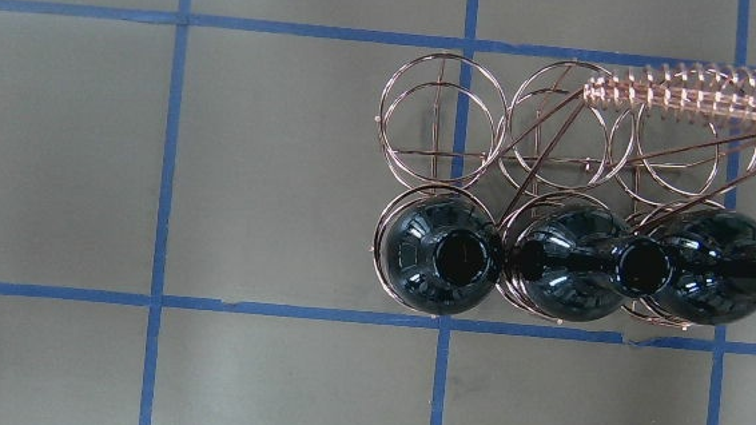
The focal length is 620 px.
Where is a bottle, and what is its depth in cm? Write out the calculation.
Position in the image: (731, 266)
Endpoints: (745, 216), (749, 312)
Size in pixels = √((749 − 745)² + (312 − 216)²) = 96 px
Actual size ≈ 5.6 cm
Depth = focal length × actual size ÷ size in pixels = 620 × 5.6 ÷ 96 = 36.2 cm
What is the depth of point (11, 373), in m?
0.514
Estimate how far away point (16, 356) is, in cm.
51.4
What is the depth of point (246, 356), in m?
0.520
